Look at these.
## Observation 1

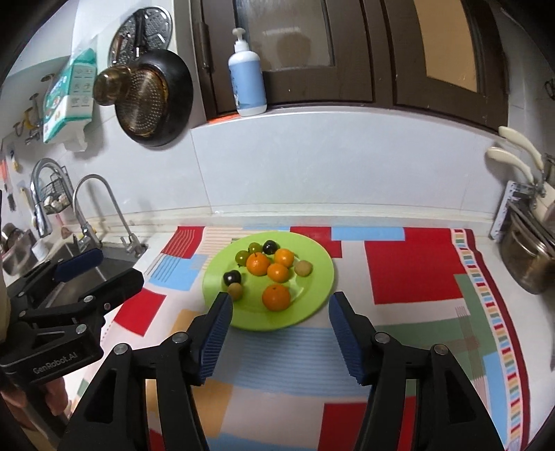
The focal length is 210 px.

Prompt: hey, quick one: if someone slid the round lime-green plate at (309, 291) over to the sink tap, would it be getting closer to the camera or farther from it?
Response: farther

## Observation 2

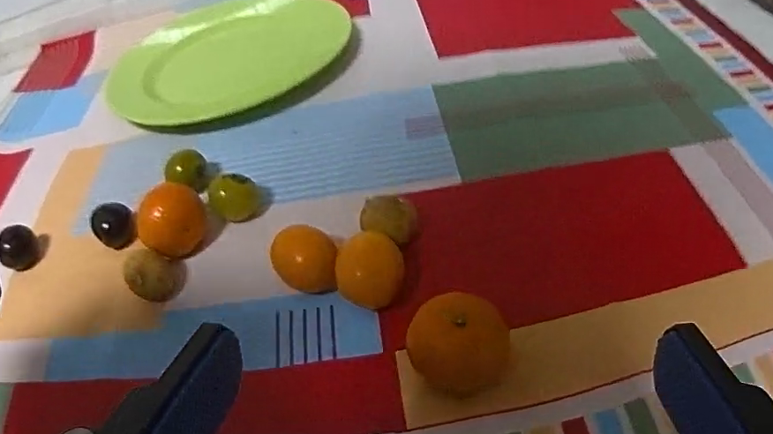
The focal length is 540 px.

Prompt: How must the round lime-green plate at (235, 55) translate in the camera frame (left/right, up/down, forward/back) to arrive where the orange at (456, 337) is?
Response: 0.188 m right, 0.163 m down, 0.245 m back

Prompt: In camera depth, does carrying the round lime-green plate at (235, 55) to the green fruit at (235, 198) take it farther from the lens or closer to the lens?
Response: closer

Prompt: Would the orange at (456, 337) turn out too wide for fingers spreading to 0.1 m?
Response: no

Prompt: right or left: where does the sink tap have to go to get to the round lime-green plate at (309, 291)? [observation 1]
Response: right

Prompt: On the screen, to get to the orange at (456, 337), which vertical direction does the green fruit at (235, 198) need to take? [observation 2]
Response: down

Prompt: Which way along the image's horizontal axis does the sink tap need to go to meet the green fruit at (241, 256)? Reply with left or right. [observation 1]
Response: right

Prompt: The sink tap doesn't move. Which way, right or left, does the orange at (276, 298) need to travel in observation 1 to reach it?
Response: left

